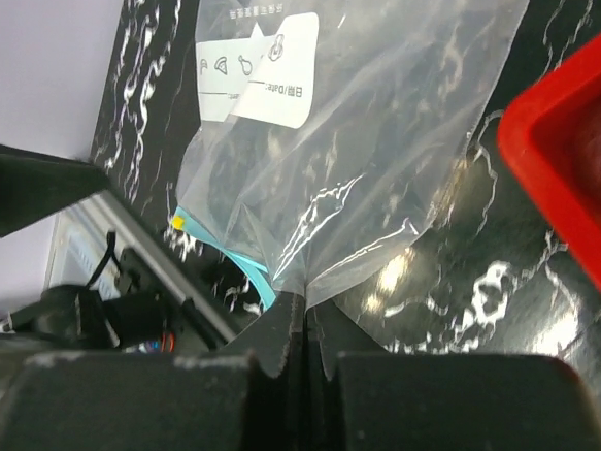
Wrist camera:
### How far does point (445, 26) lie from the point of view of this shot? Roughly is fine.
Approximately 11 inches.

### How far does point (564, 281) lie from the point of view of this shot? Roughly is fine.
Approximately 9 inches.

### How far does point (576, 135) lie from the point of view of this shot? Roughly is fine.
Approximately 7 inches.

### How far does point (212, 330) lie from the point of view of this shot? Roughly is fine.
Approximately 17 inches.

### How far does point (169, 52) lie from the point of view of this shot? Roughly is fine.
Approximately 18 inches.

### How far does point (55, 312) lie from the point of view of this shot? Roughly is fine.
Approximately 15 inches.

